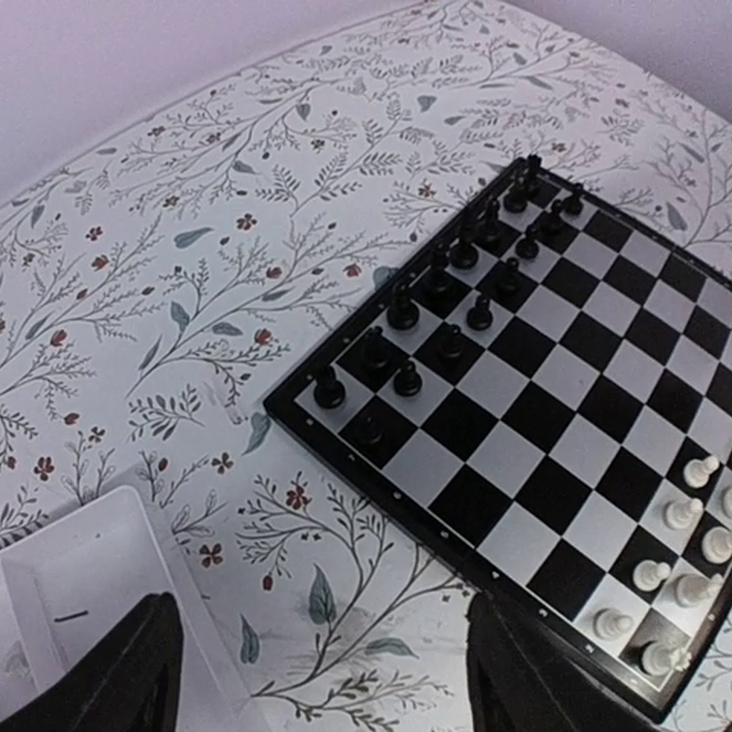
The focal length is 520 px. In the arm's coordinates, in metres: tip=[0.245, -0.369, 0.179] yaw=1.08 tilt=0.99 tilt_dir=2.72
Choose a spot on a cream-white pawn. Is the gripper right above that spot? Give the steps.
Cream-white pawn: pixel (697, 471)
Where the gripper would land: (360, 633)
Gap right in the picture ≈ 0.188 m
Gap up in the picture ≈ 0.061 m
Picture right, in the arm's axes = (cos(yaw), sin(yaw)) = (cos(1.08), sin(1.08)) = (0.471, 0.882)
Picture up, in the arm's axes = (-sin(yaw), cos(yaw)) = (-0.882, 0.471)
Move = gap right × picture right + gap up × picture up = 0.188 × (0.471, 0.882) + 0.061 × (-0.882, 0.471) = (0.035, 0.195) m
Target = tip + move = (0.245, -0.369) + (0.035, 0.195) = (0.280, -0.174) m
Distance to move = √(0.035² + 0.195²) = 0.198 m
Lined up (within 0.02 m)? 0.198 ≥ 0.02, so no
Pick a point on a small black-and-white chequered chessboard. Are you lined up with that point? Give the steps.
Small black-and-white chequered chessboard: pixel (534, 458)
Where the gripper would land: (360, 633)
Gap right in the picture ≈ 0.095 m
Gap up in the picture ≈ 0.083 m
Picture right, in the arm's axes = (cos(yaw), sin(yaw)) = (cos(1.08), sin(1.08)) = (0.471, 0.882)
Picture up, in the arm's axes = (-sin(yaw), cos(yaw)) = (-0.882, 0.471)
Move = gap right × picture right + gap up × picture up = 0.095 × (0.471, 0.882) + 0.083 × (-0.882, 0.471) = (-0.028, 0.123) m
Target = tip + move = (0.245, -0.369) + (-0.028, 0.123) = (0.217, -0.246) m
Distance to move = √((-0.028)² + 0.123²) = 0.126 m
Lined up (within 0.02 m)? 0.126 ≥ 0.02, so no
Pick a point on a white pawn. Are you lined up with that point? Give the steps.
White pawn: pixel (612, 624)
Where the gripper would land: (360, 633)
Gap right in the picture ≈ 0.121 m
Gap up in the picture ≈ -0.009 m
Picture right, in the arm's axes = (cos(yaw), sin(yaw)) = (cos(1.08), sin(1.08)) = (0.471, 0.882)
Picture up, in the arm's axes = (-sin(yaw), cos(yaw)) = (-0.882, 0.471)
Move = gap right × picture right + gap up × picture up = 0.121 × (0.471, 0.882) + (-0.009) × (-0.882, 0.471) = (0.065, 0.102) m
Target = tip + move = (0.245, -0.369) + (0.065, 0.102) = (0.310, -0.267) m
Distance to move = √(0.065² + 0.102²) = 0.121 m
Lined up (within 0.02 m)? 0.121 ≥ 0.02, so no
